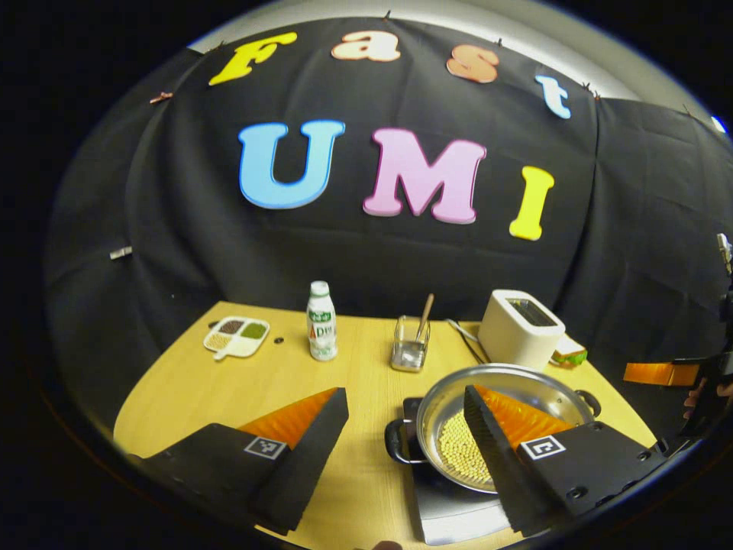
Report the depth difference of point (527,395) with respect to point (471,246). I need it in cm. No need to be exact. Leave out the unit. -45
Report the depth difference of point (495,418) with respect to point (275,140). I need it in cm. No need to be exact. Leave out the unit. -51
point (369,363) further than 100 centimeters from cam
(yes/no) no
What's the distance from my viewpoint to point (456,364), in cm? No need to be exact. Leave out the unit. 52
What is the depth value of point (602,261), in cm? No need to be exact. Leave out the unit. 60
